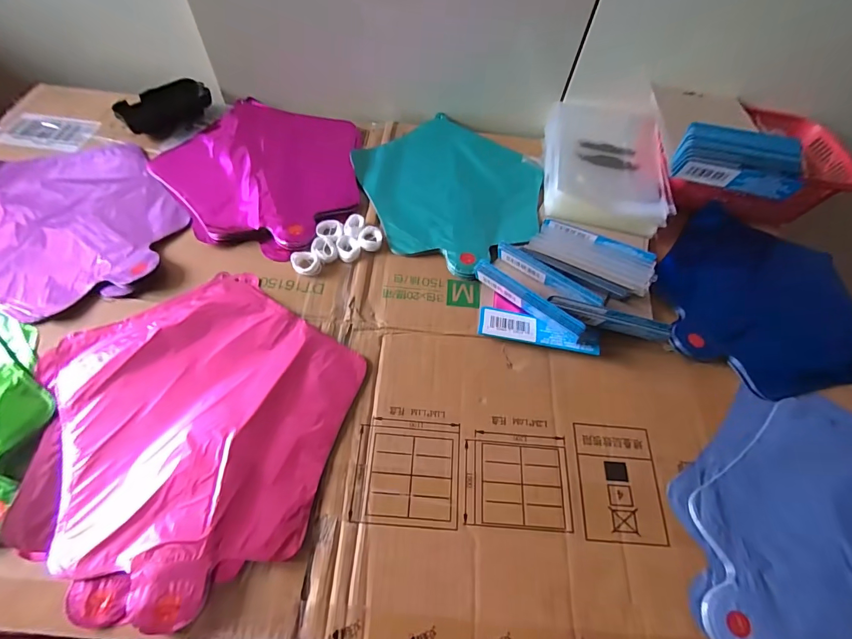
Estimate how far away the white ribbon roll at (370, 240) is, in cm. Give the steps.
Endpoints: (370, 225), (370, 252)
Real size ≈ 2.9 cm
Size in pixels = 252 - 225 = 27 px
Focal length ≈ 410 px
Depth = focal length * real size / size in pixels = 410 * 2.9 / 27 = 44.0 cm
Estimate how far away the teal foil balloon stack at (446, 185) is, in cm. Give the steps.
Endpoints: (385, 240), (542, 167)
Real size ≈ 20.3 cm
Size in pixels = sqrt((542 - 385)^2 + (240 - 167)^2) = 173 px
Depth = focal length * real size / size in pixels = 410 * 20.3 / 173 = 48.1 cm
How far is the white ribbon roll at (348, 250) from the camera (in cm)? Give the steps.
Endpoints: (347, 235), (347, 263)
Real size ≈ 2.9 cm
Size in pixels = 263 - 235 = 28 px
Depth = focal length * real size / size in pixels = 410 * 2.9 / 28 = 42.5 cm
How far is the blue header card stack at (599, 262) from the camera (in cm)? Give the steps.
Endpoints: (540, 230), (653, 277)
Real size ≈ 12.8 cm
Size in pixels = sqrt((653 - 540)^2 + (277 - 230)^2) = 122 px
Depth = focal length * real size / size in pixels = 410 * 12.8 / 122 = 43.0 cm
